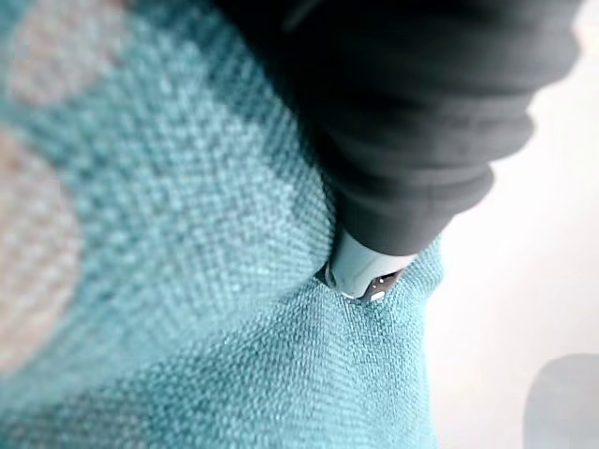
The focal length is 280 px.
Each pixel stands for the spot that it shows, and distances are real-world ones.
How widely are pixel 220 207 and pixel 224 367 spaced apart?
4.5 cm

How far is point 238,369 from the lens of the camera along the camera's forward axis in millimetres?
79

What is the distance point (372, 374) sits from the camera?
10.4 cm

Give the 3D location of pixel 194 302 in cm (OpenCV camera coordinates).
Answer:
(-2.8, 1.8, 7.0)

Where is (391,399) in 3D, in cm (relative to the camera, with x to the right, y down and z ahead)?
(3.2, 6.4, 10.7)

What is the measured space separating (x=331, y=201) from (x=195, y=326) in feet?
0.163

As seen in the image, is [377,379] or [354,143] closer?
[354,143]

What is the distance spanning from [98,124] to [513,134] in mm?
87

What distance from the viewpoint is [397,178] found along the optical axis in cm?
6.7

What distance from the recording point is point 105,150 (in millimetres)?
55

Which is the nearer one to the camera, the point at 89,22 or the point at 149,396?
the point at 89,22

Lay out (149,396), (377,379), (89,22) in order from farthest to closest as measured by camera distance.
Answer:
(377,379) > (149,396) > (89,22)

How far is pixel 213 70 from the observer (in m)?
0.062

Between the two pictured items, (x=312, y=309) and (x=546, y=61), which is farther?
(x=312, y=309)

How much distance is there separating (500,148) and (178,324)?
88mm

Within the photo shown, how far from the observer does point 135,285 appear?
0.062 m

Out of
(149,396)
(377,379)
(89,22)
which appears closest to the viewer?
(89,22)

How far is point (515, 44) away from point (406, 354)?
10.6cm

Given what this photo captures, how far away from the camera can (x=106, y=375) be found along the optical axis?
2.67 inches

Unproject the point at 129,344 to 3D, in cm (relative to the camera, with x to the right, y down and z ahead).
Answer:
(-4.2, 2.6, 6.7)

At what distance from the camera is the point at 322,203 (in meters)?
0.080

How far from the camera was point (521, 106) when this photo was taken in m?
0.061
